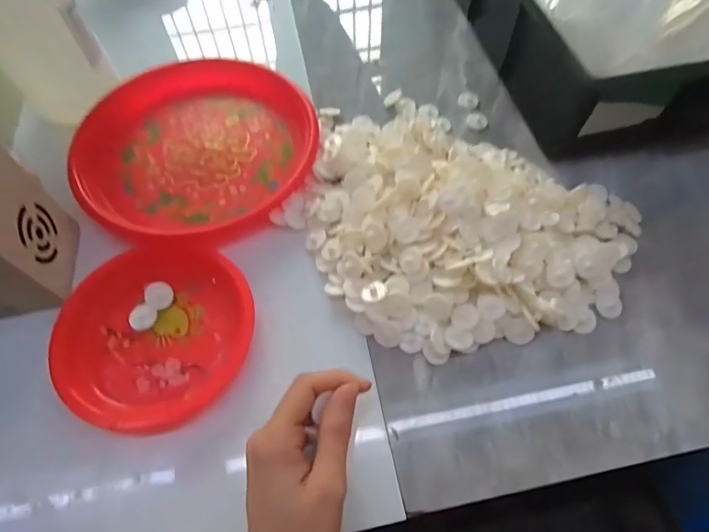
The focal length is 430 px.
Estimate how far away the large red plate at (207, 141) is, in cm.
43.9
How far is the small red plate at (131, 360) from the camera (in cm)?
34.0
